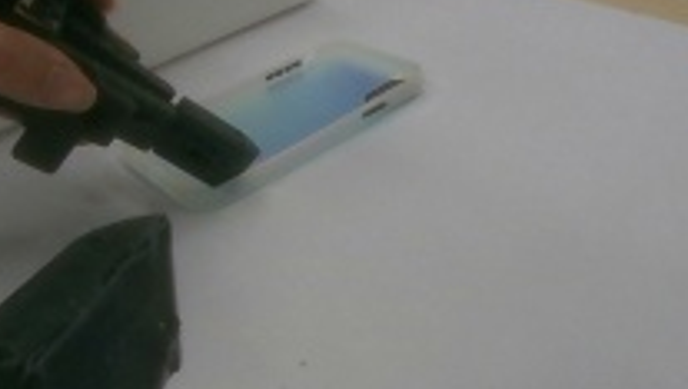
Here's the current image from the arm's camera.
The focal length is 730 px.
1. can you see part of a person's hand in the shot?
Yes, there are fingers at the upper left.
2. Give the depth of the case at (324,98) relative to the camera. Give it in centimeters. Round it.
39 cm
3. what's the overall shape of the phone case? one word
Rectangular
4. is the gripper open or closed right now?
It's open.
